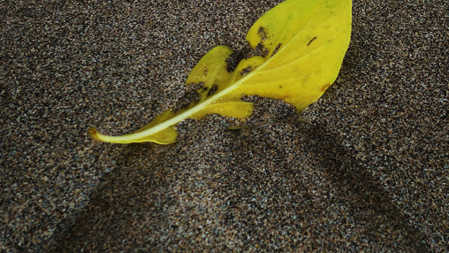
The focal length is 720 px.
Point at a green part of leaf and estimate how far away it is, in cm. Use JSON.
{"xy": [274, 74], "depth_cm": 28.2}
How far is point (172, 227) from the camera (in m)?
0.25
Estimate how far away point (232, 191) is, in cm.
25.8
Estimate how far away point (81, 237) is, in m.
0.25
